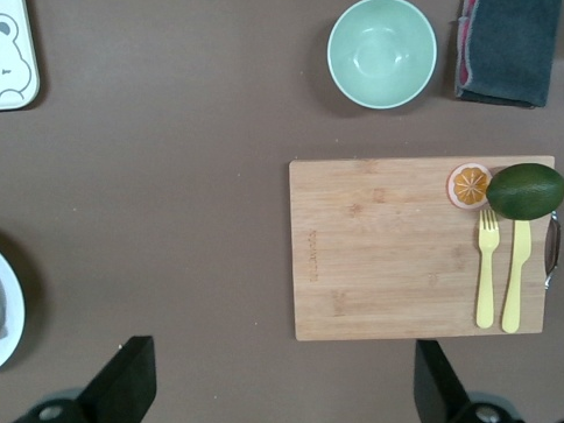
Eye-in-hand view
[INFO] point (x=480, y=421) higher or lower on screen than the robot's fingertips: lower
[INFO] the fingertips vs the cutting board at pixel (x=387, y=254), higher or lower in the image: lower
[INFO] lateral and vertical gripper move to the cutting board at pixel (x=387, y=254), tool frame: right by 10.2 cm and down by 7.3 cm
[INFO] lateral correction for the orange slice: right by 20.1 cm
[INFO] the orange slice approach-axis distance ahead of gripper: 39.3 cm
